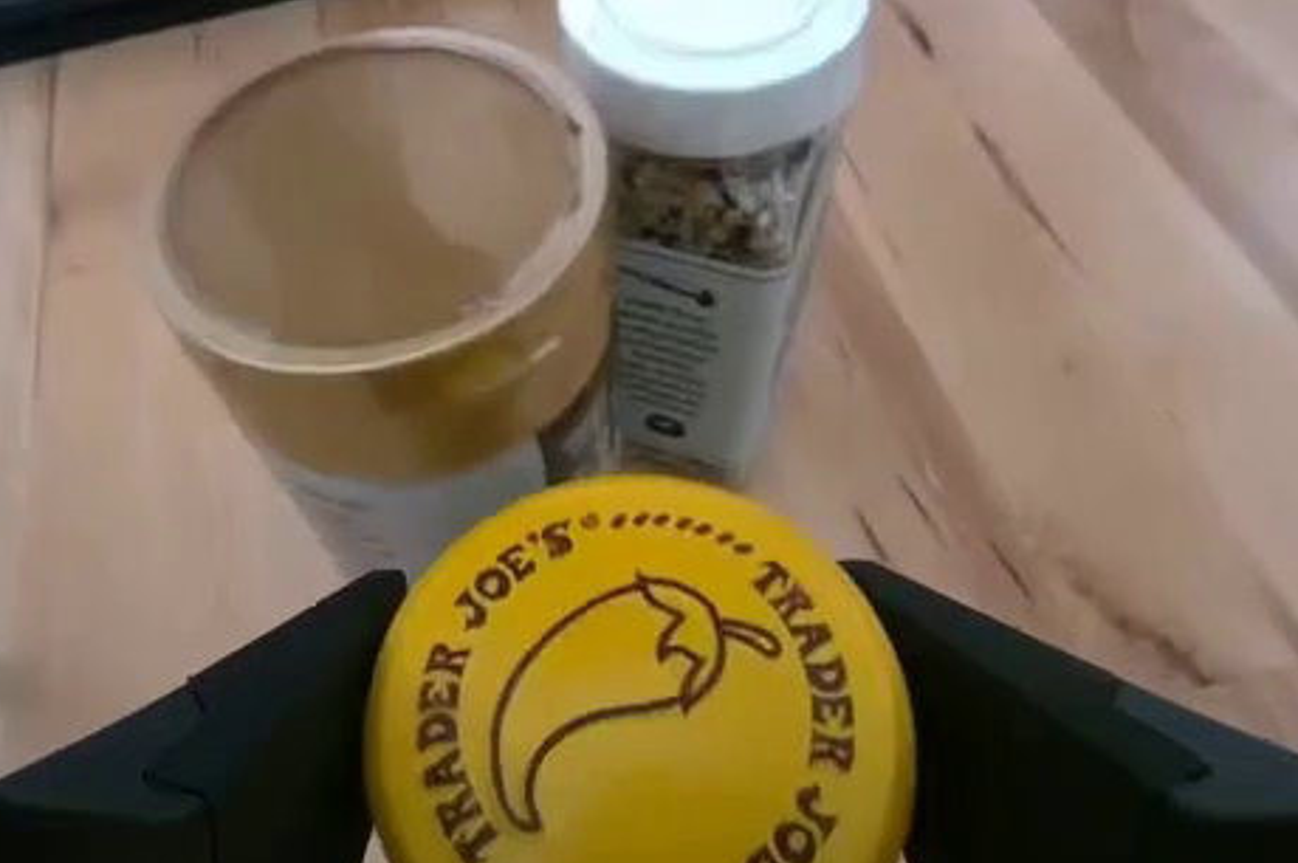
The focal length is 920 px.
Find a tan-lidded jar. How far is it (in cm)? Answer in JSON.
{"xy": [387, 269], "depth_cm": 10.7}
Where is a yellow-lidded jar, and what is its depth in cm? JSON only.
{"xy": [641, 714], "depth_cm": 7.6}
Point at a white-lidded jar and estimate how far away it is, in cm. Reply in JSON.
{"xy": [712, 100], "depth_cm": 12.1}
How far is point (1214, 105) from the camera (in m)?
0.26
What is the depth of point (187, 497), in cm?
22.1
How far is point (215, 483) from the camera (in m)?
0.22
